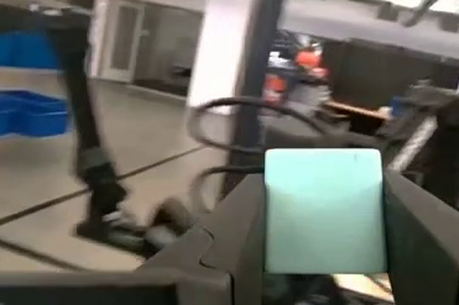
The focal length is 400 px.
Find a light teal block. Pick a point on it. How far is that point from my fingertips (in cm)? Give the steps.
Where the fingertips would meet: pixel (315, 189), depth ≈ 10.9 cm
Light teal block: pixel (326, 226), depth ≈ 9.8 cm
Ahead = object depth - fingertip depth = 9.8 - 10.9 = -1.1 cm
Right of the fingertips ≈ 0.1 cm
Down from the fingertips ≈ 0.7 cm
Distance = √(ahead² + right² + down²) = √((-1.1)² + 0.1² + 0.7²) = 1.3 cm
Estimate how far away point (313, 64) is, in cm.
295.7
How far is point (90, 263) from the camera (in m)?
2.001
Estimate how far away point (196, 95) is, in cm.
527.3
